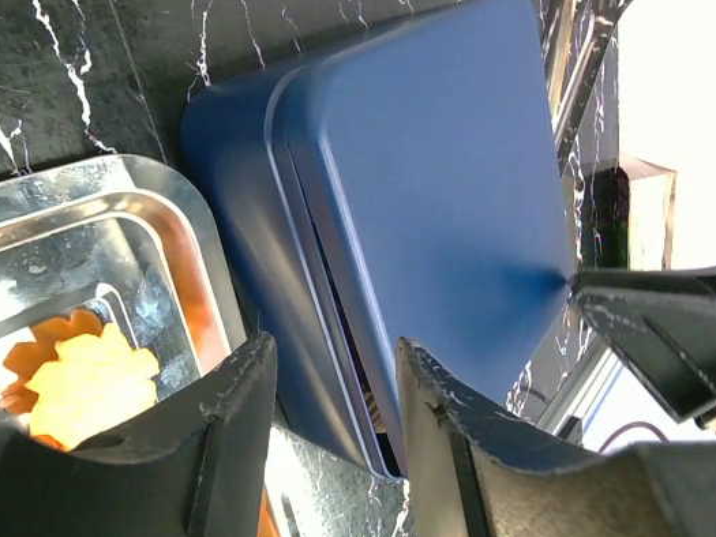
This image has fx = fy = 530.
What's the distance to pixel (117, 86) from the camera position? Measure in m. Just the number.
0.181

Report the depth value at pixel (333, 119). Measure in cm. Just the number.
16.4

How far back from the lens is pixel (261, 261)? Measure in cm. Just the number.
20.1

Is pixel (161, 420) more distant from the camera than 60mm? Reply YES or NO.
YES

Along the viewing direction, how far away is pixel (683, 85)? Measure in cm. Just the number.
55.0

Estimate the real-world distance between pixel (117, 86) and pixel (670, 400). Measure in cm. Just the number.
29.0

